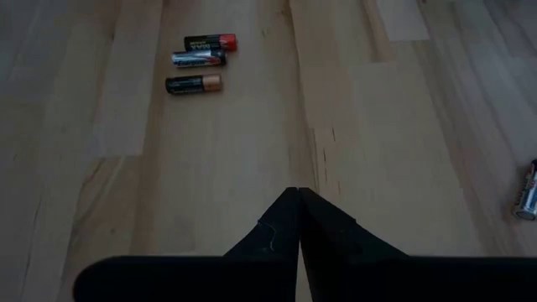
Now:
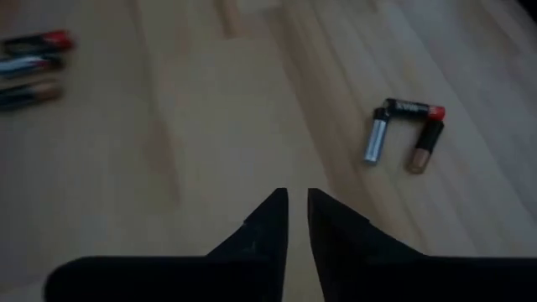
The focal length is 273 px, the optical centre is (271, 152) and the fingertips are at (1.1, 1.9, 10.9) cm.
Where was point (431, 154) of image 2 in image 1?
out of view
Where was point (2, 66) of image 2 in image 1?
[179, 58]
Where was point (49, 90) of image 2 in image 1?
[215, 83]
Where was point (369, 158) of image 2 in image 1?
[528, 211]
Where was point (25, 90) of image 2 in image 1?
[195, 80]
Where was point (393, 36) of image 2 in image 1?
out of view
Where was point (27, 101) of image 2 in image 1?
[196, 90]
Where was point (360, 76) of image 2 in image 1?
[514, 122]
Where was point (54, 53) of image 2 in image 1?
[222, 52]
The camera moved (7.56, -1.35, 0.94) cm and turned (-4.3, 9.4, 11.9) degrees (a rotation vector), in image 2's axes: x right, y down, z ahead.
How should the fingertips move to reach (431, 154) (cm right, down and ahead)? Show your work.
In image 1: out of view, so can't triangulate
Depth by eye ≈ 21.4 cm
Right of the camera ≈ 12.7 cm
Down from the camera ≈ 0.1 cm
Offset = (right, down, depth) − fingertips = (12.7, 0.1, 21.4) − (1.1, 1.9, 10.9) = (11.6, -1.8, 10.5) cm
Between the fingers? no
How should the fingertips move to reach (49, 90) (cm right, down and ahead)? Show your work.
In image 1: (215, 83)
Lens distortion: small
Corrected for the turn = (215, 83) rotated by (4.3, -9.4, -11.9) degrees = (148, 75)
Disparity in x = 148 − 49 = 99 px
Pixels from centre = 148 − 271 = -123 px
Depth = (focal length × move right − pixels from centre × move ahead) / disparity = (273 × 7.56 − (-123) × 0.94) / 99 = (2063.88 − (-115.62)) / 99 = 2179.5 / 99 = 22.0 cm
Right of the camera ≈ -18.2 cm
Down from the camera ≈ -5.1 cm
Offset = (right, down, depth) − fingertips = (-18.2, -5.1, 22.0) − (1.1, 1.9, 10.9) = (-19.3, -7.0, 11.1) cm
Between the fingers? no
